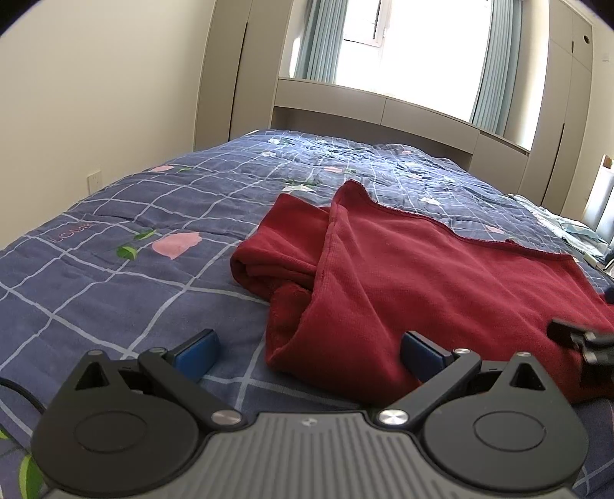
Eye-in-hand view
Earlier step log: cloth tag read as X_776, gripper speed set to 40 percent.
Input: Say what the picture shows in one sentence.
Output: The picture shows a black gripper with blue pads in front of a rumpled red cloth on a blue patterned bed in a bright room.
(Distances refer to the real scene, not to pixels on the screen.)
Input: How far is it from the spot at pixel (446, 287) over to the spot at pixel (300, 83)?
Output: Around 1792 mm, point to point.
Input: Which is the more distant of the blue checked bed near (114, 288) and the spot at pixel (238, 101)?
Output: The spot at pixel (238, 101) is the more distant one.
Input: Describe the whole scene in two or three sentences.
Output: A crumpled dark red cloth lies on a bed covered with a blue sheet patterned with pale grid lines, pink shapes and green leaves. Black gripper parts with blue pads reach in from the bottom of the view, and another dark gripper-like part is at the right edge. Behind the bed are beige cabinets and a bright window with grey-blue curtains.
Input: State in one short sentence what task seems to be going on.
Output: The red cloth on the bed seems to be being handled, perhaps to fold or straighten it.
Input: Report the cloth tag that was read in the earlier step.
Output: The cloth tag was read as X_776.
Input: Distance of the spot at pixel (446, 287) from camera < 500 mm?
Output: yes
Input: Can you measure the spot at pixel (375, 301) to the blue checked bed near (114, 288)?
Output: About 178 mm apart.
